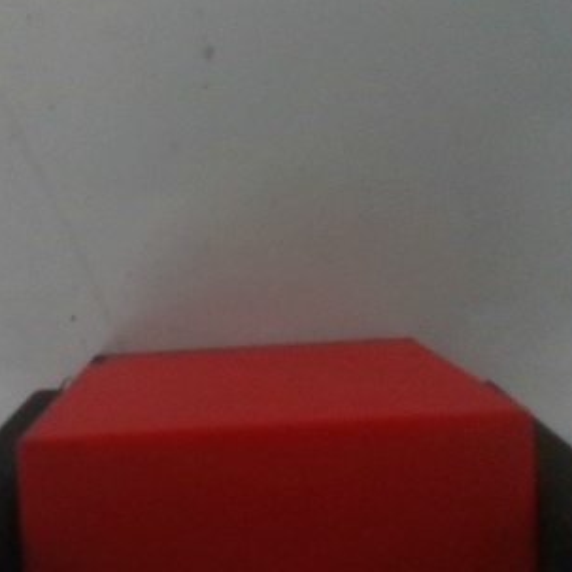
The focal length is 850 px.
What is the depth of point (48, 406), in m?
0.115
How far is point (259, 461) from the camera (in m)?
0.091
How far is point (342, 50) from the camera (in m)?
0.140
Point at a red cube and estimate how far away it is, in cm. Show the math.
Location: (327, 457)
Edge pixels: (19, 455), (533, 455)
Size in the image = 533 - 19 = 514 px
Actual size ≈ 5.5 cm
Distance from the camera = focal length * actual size / size in the image = 850 * 5.5 / 514 = 9.1 cm
